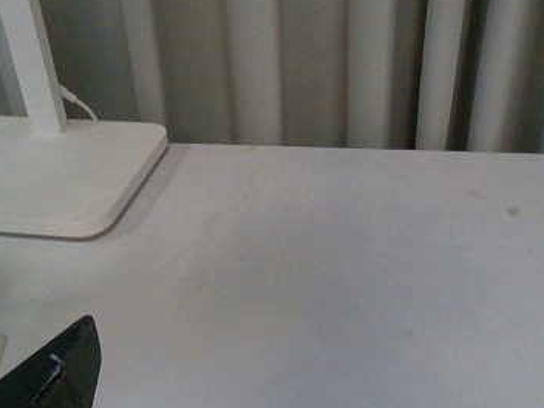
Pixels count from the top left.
Input: Work out whether the spot at pixel x=158, y=322 or the spot at pixel x=305, y=396 is the more distant one.
Output: the spot at pixel x=158, y=322
Input: How far is the spot at pixel x=359, y=42 from where the picture was taken? Round it.
Output: 53 cm
Input: depth check: the spot at pixel x=334, y=260 beyond the spot at pixel x=81, y=142?
Output: no
Input: distance from camera to the spot at pixel x=368, y=172? Round it.
Output: 50 cm
